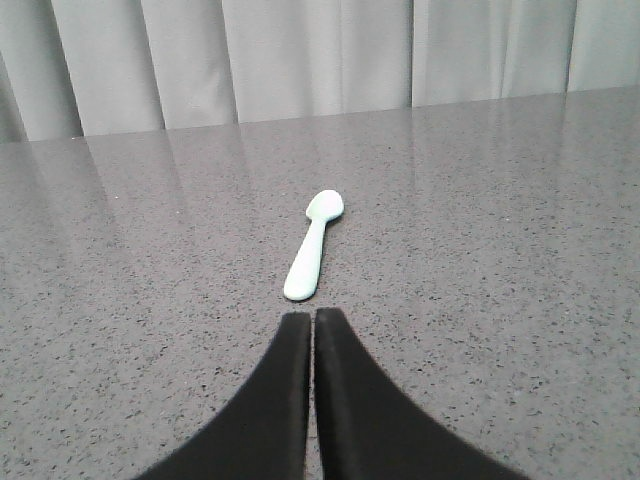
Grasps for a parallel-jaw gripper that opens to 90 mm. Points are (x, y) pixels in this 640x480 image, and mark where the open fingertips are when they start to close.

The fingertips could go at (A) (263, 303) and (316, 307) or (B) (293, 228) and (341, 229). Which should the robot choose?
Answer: B

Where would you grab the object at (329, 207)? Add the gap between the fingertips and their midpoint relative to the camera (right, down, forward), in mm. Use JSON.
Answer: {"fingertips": [[294, 242], [338, 243]], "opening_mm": 36, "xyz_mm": [8, 18, 393]}

